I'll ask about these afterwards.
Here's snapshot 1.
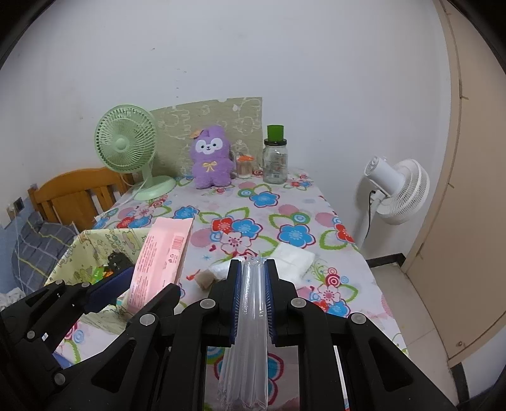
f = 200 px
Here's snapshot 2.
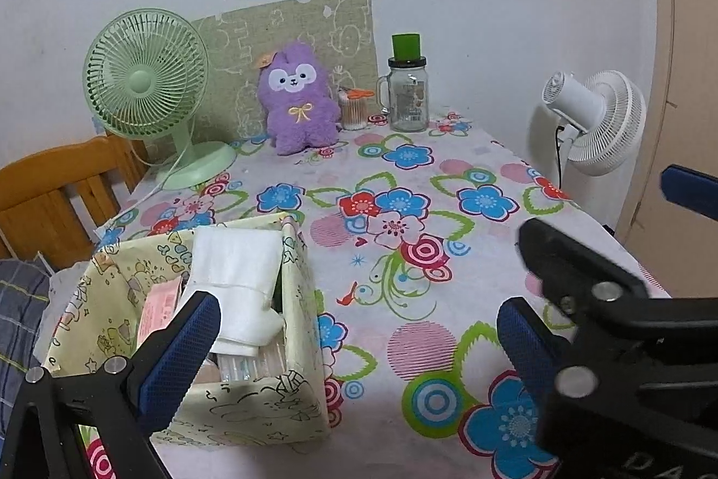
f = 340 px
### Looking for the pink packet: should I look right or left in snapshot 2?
Left

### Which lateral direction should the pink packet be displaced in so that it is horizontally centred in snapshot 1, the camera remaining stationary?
Right

